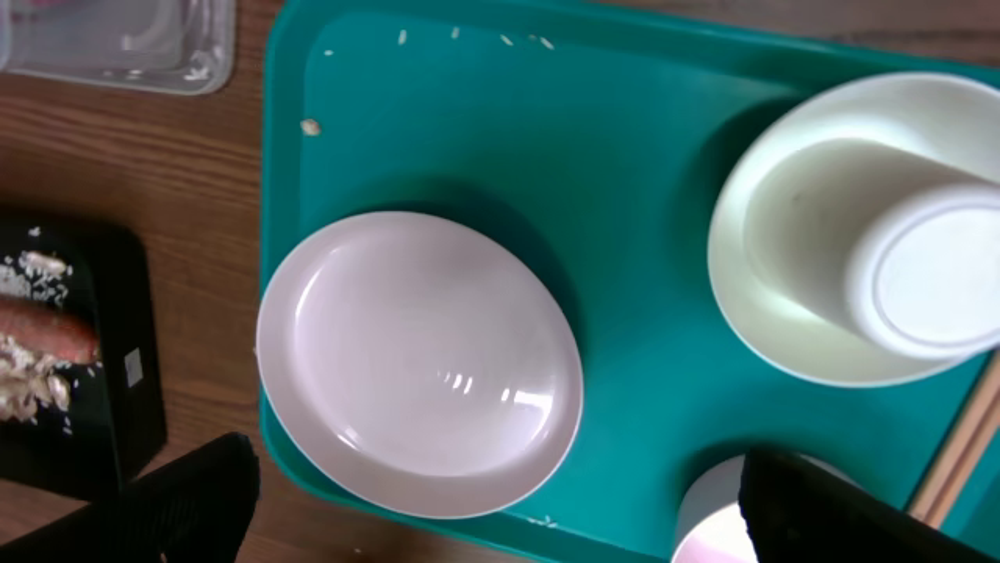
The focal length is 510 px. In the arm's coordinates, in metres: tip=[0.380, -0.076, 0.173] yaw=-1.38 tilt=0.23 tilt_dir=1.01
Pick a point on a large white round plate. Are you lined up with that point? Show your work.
Large white round plate: at (422, 376)
Where the gripper would land: (559, 250)
Gap right in the picture ≈ -0.075 m
Gap up in the picture ≈ -0.079 m
Picture right, in the arm's axes = (cos(yaw), sin(yaw)) = (cos(-1.38), sin(-1.38)) = (0.190, -0.982)
Picture up, in the arm's axes = (-sin(yaw), cos(yaw)) = (0.982, 0.190)
Move = gap right * picture right + gap up * picture up = -0.075 * (0.190, -0.982) + (-0.079) * (0.982, 0.190) = (-0.092, 0.059) m
Target = tip + move = (0.380, -0.076) + (-0.092, 0.059) = (0.288, -0.017) m
Distance to move = sqrt((-0.092)^2 + 0.059^2) = 0.109 m
Lined up (within 0.02 m)? 0.109 >= 0.02, so no
